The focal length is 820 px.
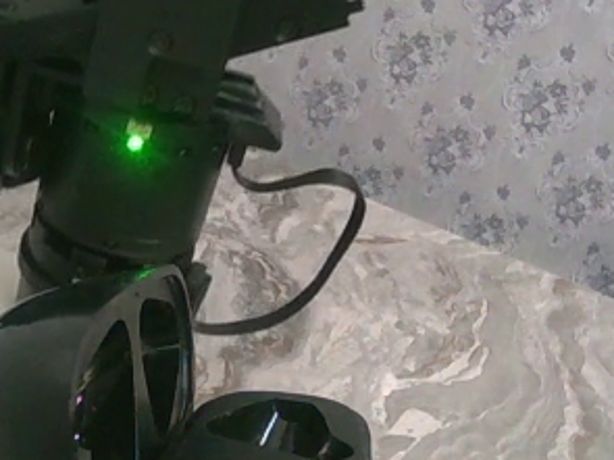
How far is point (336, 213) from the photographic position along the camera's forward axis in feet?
2.145

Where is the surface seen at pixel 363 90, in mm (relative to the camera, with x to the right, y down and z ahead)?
(49, -124, 738)

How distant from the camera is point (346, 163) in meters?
0.772

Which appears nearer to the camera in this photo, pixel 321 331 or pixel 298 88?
pixel 321 331

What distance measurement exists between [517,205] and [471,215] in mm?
41

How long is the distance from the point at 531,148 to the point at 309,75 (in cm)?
20.3

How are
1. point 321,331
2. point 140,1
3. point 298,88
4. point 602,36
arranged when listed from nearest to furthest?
1. point 140,1
2. point 321,331
3. point 602,36
4. point 298,88

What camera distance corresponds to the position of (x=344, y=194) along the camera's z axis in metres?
0.679

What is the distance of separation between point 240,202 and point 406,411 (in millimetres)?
219

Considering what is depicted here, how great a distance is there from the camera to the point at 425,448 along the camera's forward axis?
0.466 m

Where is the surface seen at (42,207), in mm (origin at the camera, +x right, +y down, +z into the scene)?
(-79, -7, 236)

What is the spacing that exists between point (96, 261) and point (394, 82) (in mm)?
527

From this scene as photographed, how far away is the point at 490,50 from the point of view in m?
0.691

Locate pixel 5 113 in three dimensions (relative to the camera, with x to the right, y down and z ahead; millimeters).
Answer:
(-81, -31, 213)

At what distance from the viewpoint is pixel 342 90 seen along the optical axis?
29.27 inches

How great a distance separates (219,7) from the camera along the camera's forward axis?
18.8 centimetres

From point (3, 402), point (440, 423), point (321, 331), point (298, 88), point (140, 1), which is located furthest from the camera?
point (298, 88)

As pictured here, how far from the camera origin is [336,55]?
2.399ft

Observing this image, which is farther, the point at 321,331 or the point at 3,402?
the point at 321,331

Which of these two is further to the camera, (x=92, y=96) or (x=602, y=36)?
(x=602, y=36)

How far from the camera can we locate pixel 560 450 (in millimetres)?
495

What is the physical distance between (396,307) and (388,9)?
0.272 m

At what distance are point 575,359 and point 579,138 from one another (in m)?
0.208
